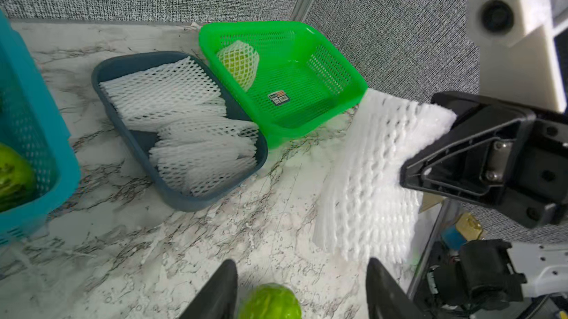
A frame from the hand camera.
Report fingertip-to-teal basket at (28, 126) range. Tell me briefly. 30.4 centimetres away.
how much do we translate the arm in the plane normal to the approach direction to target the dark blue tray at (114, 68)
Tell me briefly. Just 25.9 centimetres left and 2.0 centimetres up.
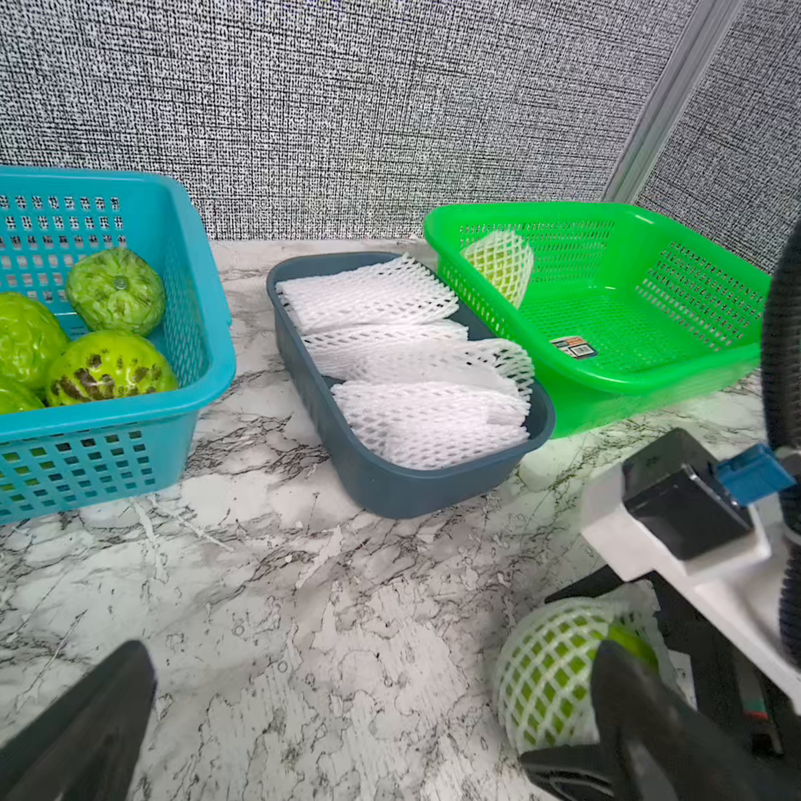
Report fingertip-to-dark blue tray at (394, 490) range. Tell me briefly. 17.8 centimetres away.
